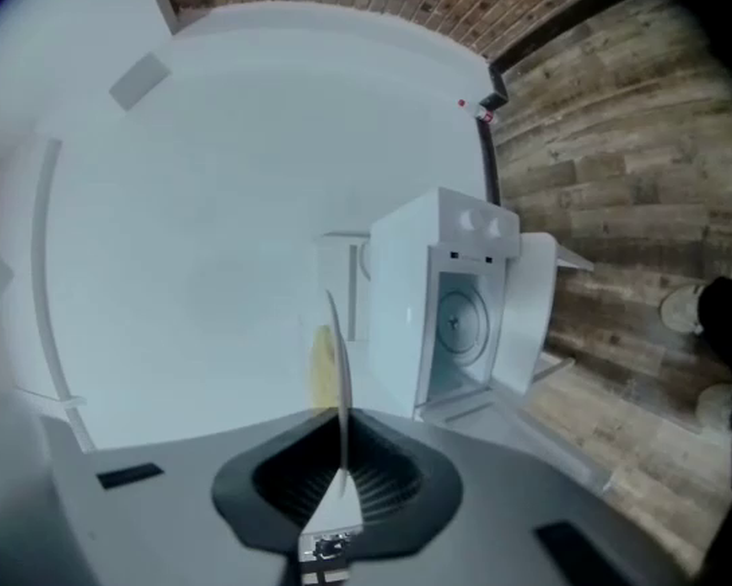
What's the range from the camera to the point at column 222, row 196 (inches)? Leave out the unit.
19.2

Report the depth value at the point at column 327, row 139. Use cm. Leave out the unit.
56.7

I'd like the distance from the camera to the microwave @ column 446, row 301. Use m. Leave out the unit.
0.581

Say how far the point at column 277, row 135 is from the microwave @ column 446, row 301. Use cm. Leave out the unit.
73.1

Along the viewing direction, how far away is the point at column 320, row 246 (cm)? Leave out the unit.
58.7

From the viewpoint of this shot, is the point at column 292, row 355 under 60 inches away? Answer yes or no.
yes

